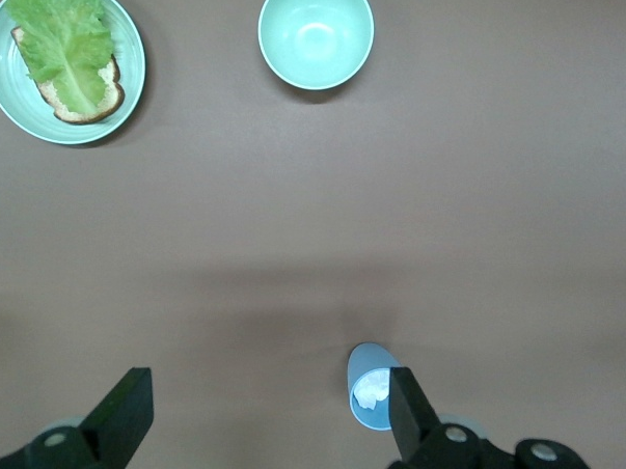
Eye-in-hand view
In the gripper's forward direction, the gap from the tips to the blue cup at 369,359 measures 33.7 cm.
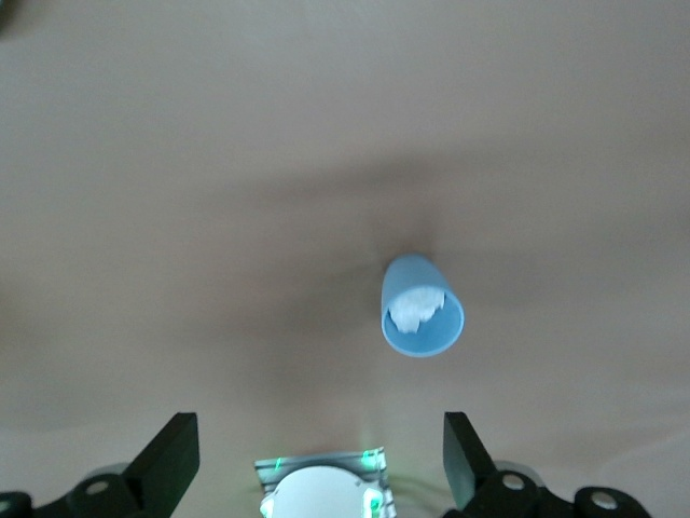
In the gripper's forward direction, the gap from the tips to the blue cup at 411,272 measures 27.2 cm.
